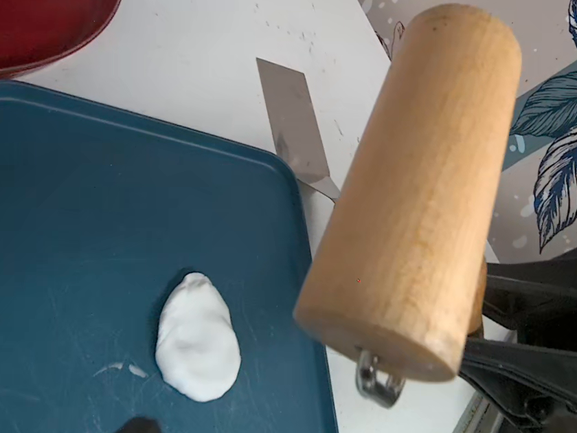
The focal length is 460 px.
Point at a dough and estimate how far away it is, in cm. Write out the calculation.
Location: (197, 337)
Opposite edges: (155, 349), (232, 327)
Size in the image = √((232 - 155)² + (349 - 327)²) = 80 px
Physical size ≈ 5.1 cm
Distance = focal length · physical size / size in the image = 460 · 5.1 / 80 = 29.3 cm
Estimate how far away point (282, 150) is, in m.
0.49
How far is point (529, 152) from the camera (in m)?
0.75
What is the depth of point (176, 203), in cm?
37.0
